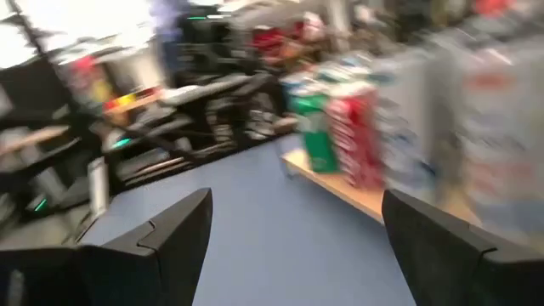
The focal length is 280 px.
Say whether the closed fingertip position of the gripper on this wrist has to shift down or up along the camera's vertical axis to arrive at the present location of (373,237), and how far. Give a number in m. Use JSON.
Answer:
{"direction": "down", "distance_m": 0.074}

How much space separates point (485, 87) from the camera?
6.61 inches

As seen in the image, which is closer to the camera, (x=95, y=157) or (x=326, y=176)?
(x=326, y=176)

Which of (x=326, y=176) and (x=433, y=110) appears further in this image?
(x=326, y=176)

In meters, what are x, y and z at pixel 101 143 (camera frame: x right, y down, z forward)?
(-0.474, -0.031, 0.757)

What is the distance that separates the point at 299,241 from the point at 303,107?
176 mm

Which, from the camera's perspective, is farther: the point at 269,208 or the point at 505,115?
the point at 269,208

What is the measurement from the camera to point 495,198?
0.626 feet

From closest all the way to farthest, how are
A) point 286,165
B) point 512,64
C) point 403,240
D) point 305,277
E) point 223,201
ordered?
point 403,240
point 512,64
point 305,277
point 223,201
point 286,165

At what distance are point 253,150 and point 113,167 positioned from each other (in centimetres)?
41.7

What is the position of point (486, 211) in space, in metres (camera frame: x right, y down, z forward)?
(0.156, 0.042, 0.200)

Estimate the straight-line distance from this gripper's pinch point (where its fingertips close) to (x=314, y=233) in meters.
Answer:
0.249

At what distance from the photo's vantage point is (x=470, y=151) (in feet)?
0.637

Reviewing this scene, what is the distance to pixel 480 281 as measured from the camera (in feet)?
0.205

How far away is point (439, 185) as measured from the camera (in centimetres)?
27.5

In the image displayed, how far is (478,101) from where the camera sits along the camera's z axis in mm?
174

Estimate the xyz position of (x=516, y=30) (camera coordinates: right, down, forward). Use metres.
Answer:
(0.169, -0.086, 0.190)

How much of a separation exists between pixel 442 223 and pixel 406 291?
0.200m

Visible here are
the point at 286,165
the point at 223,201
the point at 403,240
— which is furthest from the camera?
the point at 286,165

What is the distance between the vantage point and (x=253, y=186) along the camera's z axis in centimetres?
51.1

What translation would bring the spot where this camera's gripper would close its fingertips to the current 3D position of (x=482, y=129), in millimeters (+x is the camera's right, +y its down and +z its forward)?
(127, -35, 70)

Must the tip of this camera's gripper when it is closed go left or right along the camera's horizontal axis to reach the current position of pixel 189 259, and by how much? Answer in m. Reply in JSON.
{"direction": "left", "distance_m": 0.035}

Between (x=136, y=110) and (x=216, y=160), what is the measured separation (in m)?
2.229

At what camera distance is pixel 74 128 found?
0.707m

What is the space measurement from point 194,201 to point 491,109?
0.609 feet

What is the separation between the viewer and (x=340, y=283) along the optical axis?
0.869 feet

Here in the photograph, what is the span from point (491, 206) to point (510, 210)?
10 millimetres
